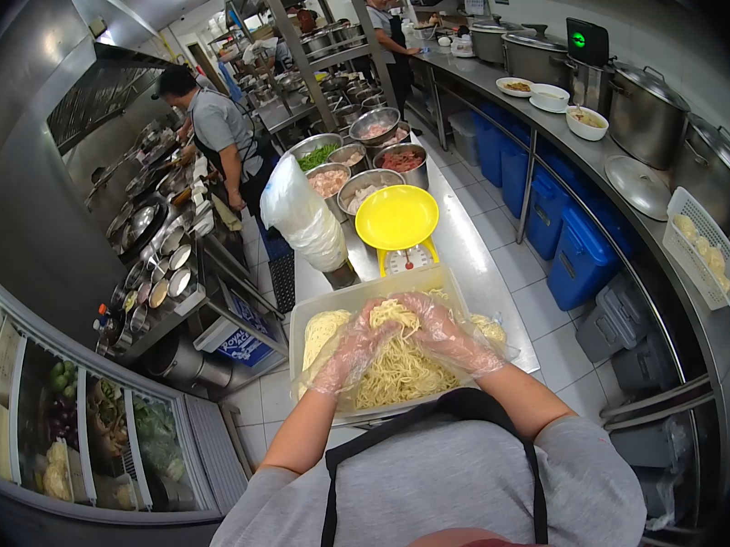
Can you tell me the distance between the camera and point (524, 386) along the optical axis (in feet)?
1.008

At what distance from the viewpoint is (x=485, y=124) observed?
1.408 m

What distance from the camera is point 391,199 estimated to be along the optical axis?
0.530m

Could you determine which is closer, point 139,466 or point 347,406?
point 347,406

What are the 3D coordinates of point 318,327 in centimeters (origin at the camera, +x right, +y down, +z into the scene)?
(-9.0, 10.3, 53.0)

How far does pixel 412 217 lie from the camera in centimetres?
52.1

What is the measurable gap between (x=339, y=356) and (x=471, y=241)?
530mm

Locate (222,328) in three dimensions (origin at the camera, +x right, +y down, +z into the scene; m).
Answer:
(-0.622, 0.241, 1.096)

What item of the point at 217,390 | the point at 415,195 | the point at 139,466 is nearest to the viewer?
the point at 415,195

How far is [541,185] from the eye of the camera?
3.495ft

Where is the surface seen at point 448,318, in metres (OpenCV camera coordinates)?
(0.125, 0.066, 0.400)

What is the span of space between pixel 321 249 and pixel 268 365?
48.33 inches

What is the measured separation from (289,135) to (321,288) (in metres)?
1.758

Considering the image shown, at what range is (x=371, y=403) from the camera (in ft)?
1.483

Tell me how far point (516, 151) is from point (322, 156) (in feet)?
3.256

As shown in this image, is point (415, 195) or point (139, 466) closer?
point (415, 195)

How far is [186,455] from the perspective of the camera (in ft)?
2.825

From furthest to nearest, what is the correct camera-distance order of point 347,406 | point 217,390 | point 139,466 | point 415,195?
point 217,390 > point 139,466 > point 415,195 > point 347,406

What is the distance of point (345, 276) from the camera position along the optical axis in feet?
2.186

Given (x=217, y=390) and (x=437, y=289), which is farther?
(x=217, y=390)

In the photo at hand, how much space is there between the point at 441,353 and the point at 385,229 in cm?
26.1

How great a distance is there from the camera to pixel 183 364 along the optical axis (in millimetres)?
1118

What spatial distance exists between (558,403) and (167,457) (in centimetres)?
133.7
